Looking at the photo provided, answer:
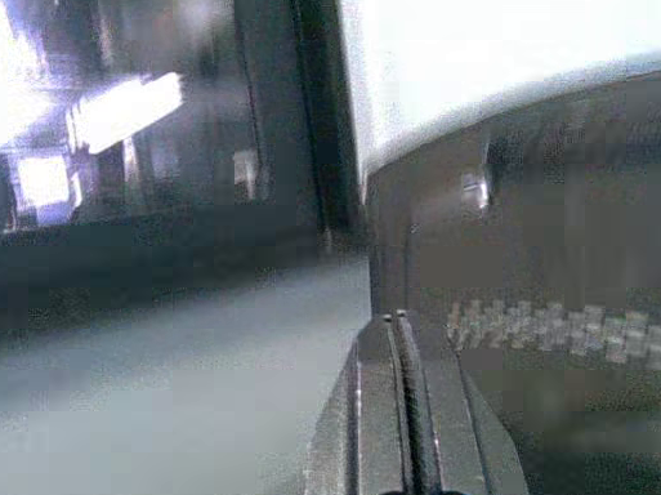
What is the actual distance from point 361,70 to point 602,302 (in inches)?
17.96

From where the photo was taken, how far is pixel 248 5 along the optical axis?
2.205 ft

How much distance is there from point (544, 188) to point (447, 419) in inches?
11.30

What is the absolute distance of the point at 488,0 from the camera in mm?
524

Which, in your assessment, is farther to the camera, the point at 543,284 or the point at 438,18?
the point at 438,18

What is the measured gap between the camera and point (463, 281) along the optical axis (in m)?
0.39

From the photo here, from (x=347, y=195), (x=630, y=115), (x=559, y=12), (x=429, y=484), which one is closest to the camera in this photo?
(x=429, y=484)

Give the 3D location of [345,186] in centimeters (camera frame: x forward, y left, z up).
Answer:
(68.1, -2.0, 7.9)

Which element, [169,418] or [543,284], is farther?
[169,418]

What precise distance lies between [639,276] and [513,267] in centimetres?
7.8

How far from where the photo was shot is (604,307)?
0.32 meters

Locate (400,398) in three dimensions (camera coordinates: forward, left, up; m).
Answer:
(0.080, -0.011, -0.024)

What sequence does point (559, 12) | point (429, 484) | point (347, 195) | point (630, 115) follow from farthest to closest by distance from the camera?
1. point (347, 195)
2. point (559, 12)
3. point (630, 115)
4. point (429, 484)

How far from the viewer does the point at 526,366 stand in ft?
1.19

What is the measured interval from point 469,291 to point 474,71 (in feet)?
0.88

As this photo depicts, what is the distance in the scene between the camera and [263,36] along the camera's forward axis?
67.4 cm

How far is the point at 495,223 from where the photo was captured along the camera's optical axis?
36.0 cm

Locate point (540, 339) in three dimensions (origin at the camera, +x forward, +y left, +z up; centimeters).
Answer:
(35.0, -14.3, -6.3)

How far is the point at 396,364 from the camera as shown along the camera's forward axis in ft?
0.28

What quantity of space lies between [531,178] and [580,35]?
20.3 centimetres

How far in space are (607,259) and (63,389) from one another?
1.462 feet

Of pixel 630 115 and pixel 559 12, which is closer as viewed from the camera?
pixel 630 115

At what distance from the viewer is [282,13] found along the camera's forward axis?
69.5 centimetres
